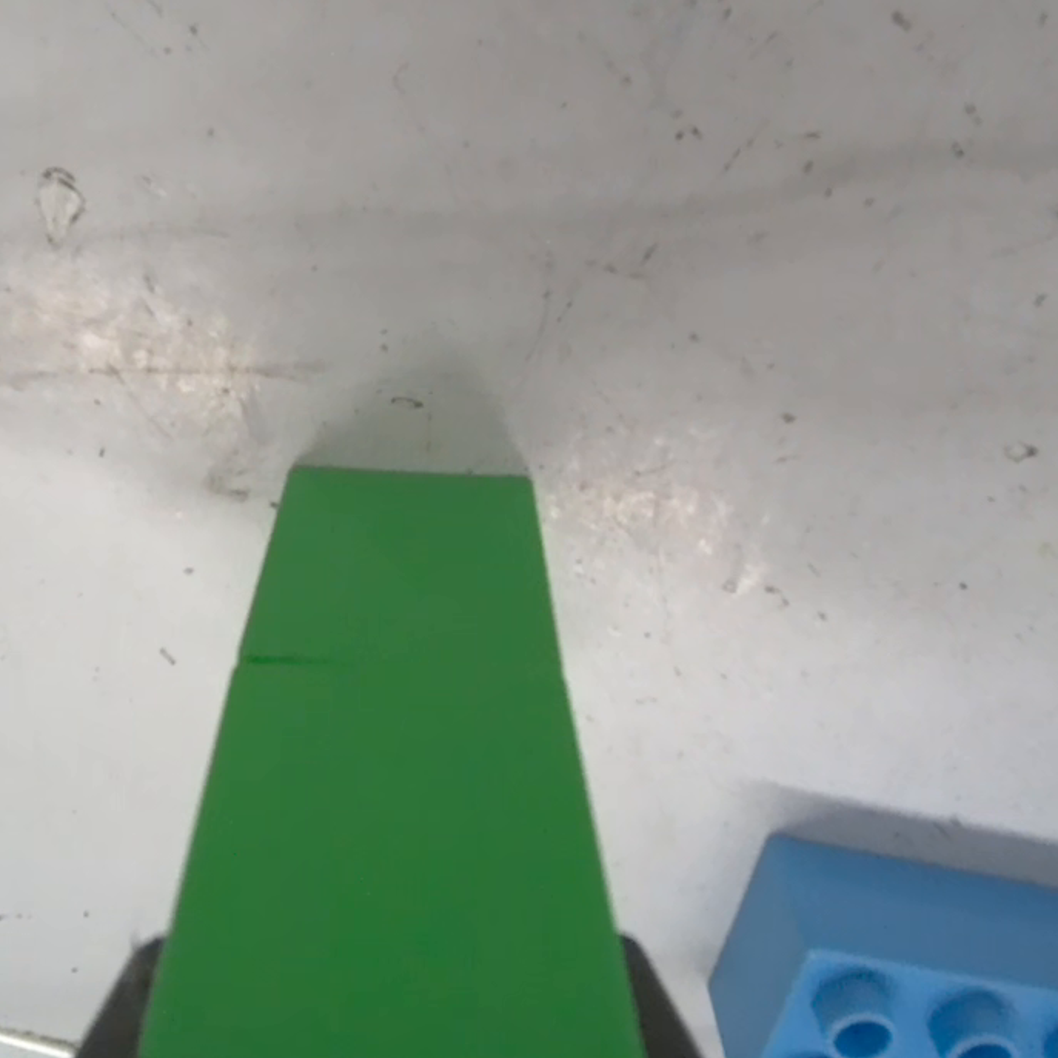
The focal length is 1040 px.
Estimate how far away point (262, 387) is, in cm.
13.0
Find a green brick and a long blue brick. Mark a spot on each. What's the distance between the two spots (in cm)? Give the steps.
Green brick: pixel (391, 1047), depth ~ 6.5 cm
Long blue brick: pixel (946, 1015), depth ~ 13.6 cm
Difference in the image plane ~ 8.2 cm
Depth difference = 13.6 - 6.5 = 7.1 cm
Straight-line distance = sqrt(difference in the image plane**2 + depth difference**2) = sqrt(8.2**2 + 7.1**2) = 10.8 cm
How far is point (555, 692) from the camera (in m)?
0.096
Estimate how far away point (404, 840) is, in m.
0.080
